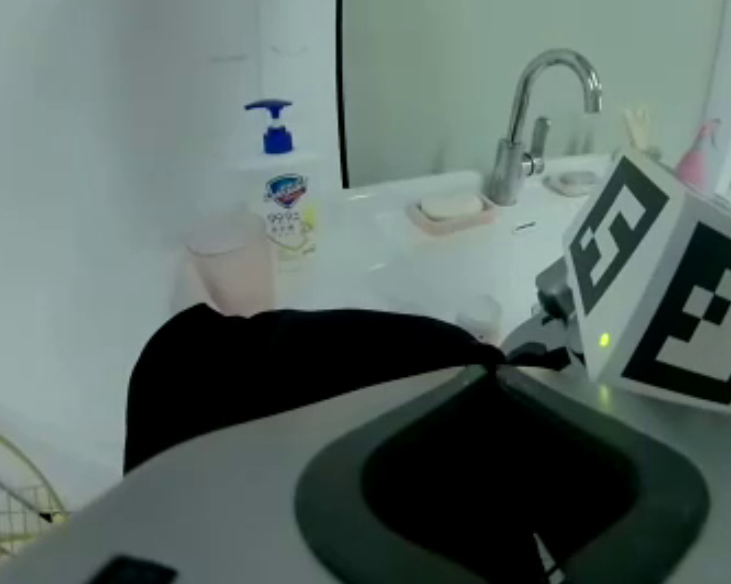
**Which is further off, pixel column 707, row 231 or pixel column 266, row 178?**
pixel column 266, row 178

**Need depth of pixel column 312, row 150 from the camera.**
0.377m

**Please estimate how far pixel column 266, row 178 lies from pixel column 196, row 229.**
0.088m

